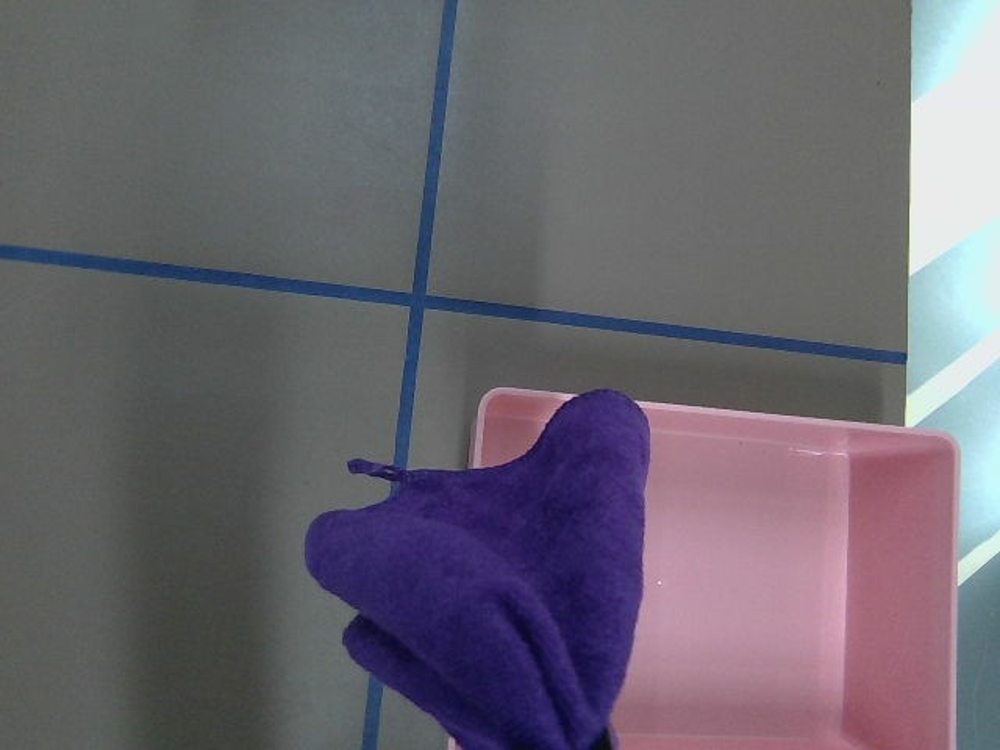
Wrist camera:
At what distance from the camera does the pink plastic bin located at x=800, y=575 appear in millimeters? 555 millimeters.
